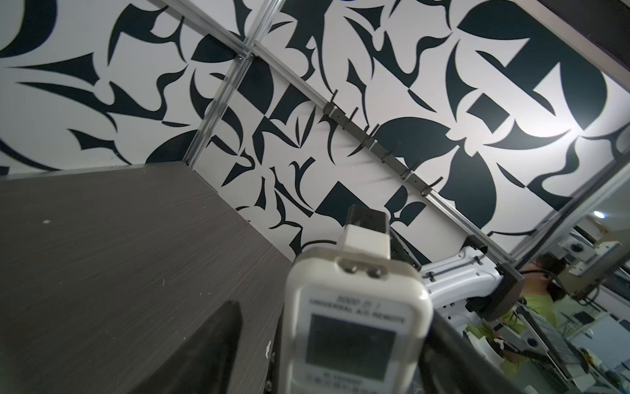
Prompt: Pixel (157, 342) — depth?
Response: 0.36 m

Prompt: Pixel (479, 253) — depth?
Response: 0.36 m

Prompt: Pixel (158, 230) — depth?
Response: 0.51 m

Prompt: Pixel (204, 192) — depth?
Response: 0.72 m

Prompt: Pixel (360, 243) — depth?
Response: 0.14 m

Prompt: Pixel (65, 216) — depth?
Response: 0.41 m

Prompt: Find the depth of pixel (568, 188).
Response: 0.60 m

